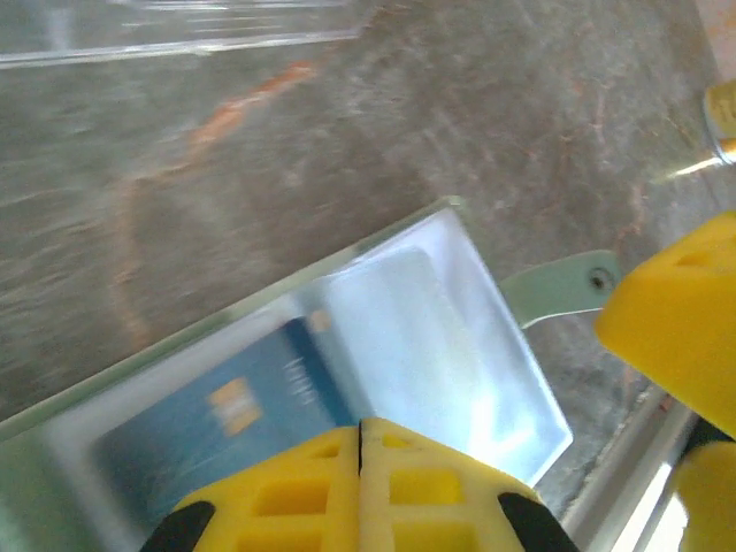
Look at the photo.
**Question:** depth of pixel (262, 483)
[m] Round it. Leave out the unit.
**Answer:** 0.07

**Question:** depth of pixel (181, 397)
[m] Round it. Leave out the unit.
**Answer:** 0.10

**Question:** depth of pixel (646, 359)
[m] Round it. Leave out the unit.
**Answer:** 0.09

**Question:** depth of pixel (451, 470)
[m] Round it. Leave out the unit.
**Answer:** 0.07

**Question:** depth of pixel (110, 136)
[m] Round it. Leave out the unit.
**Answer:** 0.11

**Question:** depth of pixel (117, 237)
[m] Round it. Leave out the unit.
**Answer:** 0.10

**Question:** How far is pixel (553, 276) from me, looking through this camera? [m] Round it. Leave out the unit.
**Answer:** 0.17

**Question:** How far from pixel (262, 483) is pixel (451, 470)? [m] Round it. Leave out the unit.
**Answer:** 0.03

